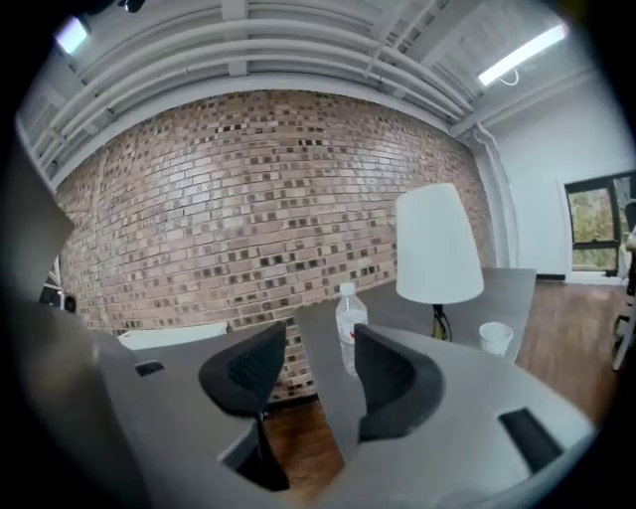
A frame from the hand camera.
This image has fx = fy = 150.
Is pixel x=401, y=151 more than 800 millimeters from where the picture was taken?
Yep.

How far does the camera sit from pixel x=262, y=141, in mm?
Around 781 millimeters.

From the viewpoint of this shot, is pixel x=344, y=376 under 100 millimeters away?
Nope.

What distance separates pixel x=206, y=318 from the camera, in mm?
Around 677 millimeters.

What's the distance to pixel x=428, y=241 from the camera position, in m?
Around 0.183 meters.

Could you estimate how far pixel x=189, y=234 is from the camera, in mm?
Around 668 millimeters.

